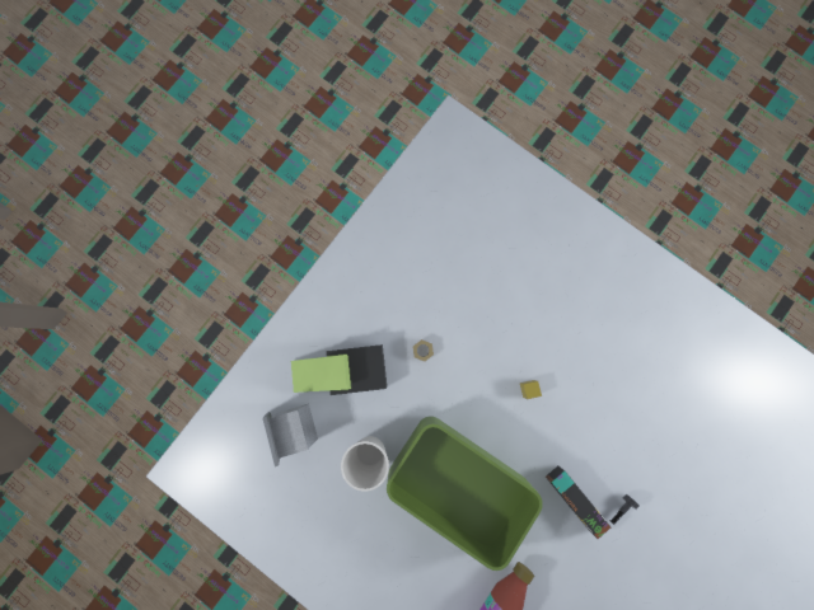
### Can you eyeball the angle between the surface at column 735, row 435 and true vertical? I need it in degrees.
90

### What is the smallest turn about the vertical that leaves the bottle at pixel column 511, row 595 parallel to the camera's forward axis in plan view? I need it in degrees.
34

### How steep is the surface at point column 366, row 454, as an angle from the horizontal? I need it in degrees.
1

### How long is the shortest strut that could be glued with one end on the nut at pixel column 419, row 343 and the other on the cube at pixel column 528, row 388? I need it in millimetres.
150

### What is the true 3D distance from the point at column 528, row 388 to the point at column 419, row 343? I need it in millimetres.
189

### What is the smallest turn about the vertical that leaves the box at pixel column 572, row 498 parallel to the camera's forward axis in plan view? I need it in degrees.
40

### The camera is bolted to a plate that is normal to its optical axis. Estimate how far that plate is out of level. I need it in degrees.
6

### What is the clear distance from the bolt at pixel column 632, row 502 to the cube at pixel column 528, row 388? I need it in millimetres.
205

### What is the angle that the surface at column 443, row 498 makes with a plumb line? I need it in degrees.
90

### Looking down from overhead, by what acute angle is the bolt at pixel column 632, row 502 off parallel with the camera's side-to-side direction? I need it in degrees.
46

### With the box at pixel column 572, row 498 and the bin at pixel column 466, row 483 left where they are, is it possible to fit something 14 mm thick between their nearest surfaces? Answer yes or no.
yes

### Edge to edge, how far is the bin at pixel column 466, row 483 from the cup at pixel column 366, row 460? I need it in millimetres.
9

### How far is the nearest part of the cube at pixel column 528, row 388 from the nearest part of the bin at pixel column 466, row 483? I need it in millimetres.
106

